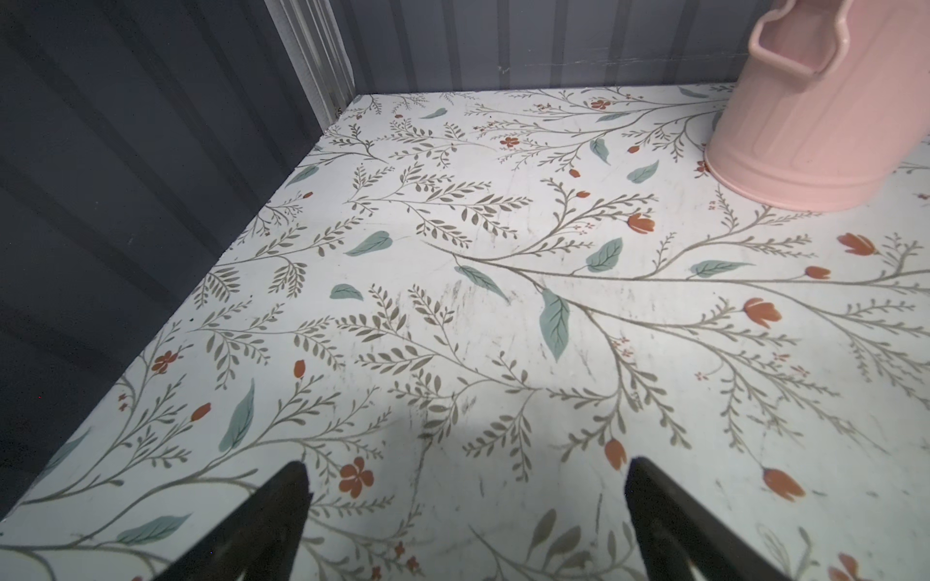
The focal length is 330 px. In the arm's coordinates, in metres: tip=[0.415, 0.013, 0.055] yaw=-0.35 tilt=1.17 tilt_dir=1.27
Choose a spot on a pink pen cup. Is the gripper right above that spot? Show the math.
Pink pen cup: pixel (829, 114)
Where the gripper would land: (477, 501)
Offset right in the picture: about 0.180 m
Offset up in the picture: about 0.138 m
Picture right, in the arm's axes = (cos(yaw), sin(yaw)) = (cos(-0.35), sin(-0.35)) = (0.939, -0.343)
Picture up, in the arm's axes = (-sin(yaw), cos(yaw)) = (0.343, 0.939)
Move = offset right * picture right + offset up * picture up = 0.180 * (0.939, -0.343) + 0.138 * (0.343, 0.939) = (0.216, 0.068) m
New position = tip + move = (0.415, 0.013) + (0.216, 0.068) = (0.631, 0.081) m
Length of the move = sqrt(0.216^2 + 0.068^2) = 0.226 m
Lined up (within 0.02 m)? 0.226 >= 0.02, so no
